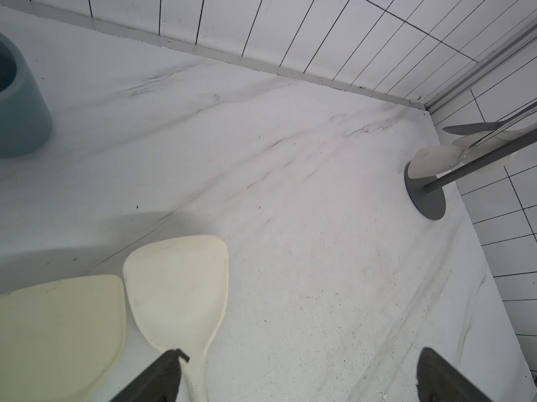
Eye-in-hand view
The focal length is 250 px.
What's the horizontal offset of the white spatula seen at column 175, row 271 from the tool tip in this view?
Left 4.2 inches
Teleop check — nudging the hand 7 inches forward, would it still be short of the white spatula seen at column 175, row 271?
Nope
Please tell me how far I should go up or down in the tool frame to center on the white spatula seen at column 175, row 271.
Down 2.2 inches
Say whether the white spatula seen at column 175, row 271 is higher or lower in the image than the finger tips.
Higher
